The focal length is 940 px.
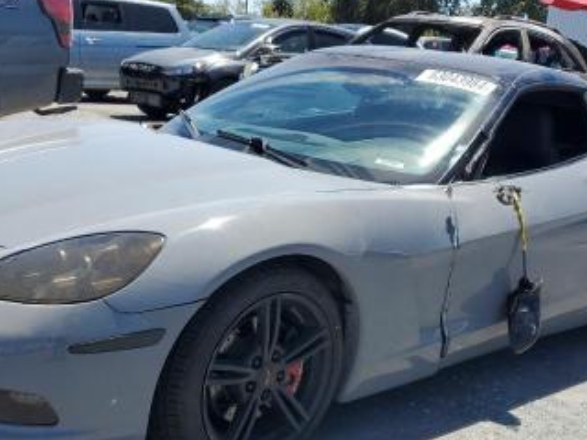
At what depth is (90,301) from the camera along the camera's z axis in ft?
8.16

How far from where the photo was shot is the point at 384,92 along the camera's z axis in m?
4.02

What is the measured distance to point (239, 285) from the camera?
2753mm

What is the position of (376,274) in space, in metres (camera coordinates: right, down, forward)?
(0.27, 0.18, 3.12)

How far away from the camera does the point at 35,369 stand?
95.3 inches

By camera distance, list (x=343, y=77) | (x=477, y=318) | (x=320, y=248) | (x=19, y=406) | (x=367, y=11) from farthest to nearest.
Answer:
(x=367, y=11)
(x=343, y=77)
(x=477, y=318)
(x=320, y=248)
(x=19, y=406)

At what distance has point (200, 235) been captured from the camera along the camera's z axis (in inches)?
106

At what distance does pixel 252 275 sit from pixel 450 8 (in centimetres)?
7541

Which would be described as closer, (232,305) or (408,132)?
(232,305)

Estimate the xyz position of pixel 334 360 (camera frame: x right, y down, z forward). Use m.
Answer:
(0.13, 0.46, 3.08)

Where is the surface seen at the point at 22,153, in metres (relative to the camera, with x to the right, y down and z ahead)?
(-0.98, -0.24, 3.38)

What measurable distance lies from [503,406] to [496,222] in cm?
77

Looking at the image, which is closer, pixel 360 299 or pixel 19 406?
pixel 19 406

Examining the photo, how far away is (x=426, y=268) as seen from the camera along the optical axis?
3.29 meters

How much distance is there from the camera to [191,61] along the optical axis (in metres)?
11.8

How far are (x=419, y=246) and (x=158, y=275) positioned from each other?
1050 mm

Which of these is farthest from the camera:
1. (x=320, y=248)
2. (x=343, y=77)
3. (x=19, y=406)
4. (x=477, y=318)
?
(x=343, y=77)

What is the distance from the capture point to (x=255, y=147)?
360 centimetres

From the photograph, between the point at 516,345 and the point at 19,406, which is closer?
the point at 19,406

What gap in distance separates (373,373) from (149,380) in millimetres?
947

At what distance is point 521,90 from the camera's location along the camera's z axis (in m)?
4.03

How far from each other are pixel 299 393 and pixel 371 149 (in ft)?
3.49

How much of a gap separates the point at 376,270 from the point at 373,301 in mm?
106
